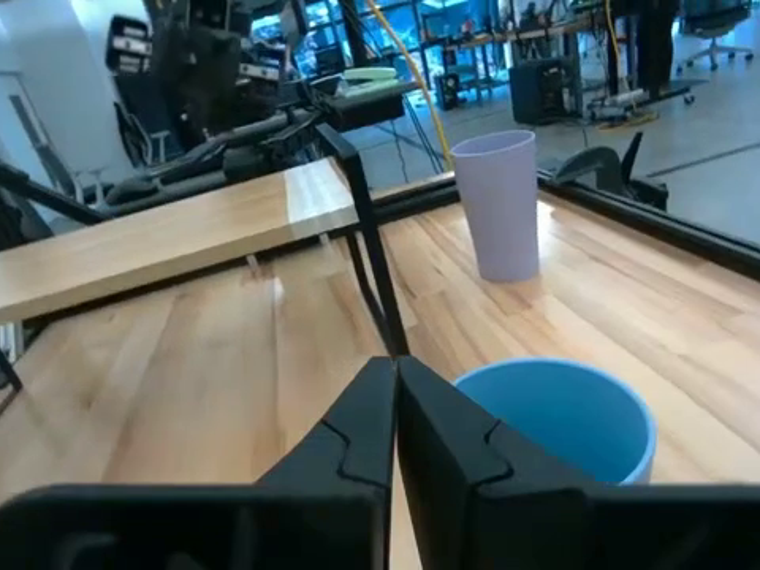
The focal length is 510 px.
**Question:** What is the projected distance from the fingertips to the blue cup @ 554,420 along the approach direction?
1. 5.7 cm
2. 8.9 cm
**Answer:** 2.

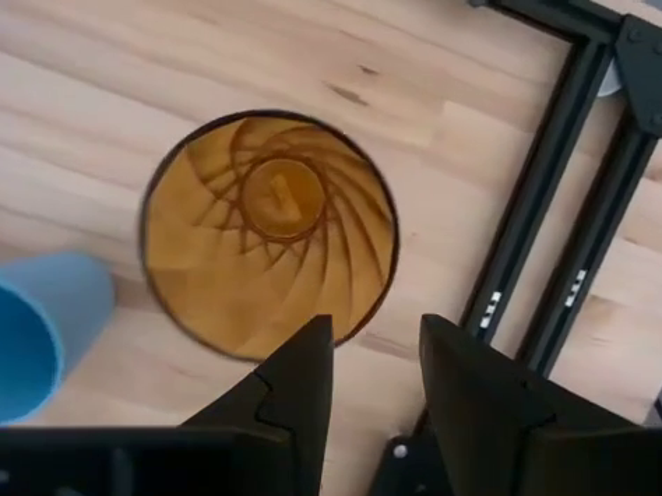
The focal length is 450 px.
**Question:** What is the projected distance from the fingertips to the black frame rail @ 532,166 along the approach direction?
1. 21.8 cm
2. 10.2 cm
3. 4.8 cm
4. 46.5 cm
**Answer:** 1.

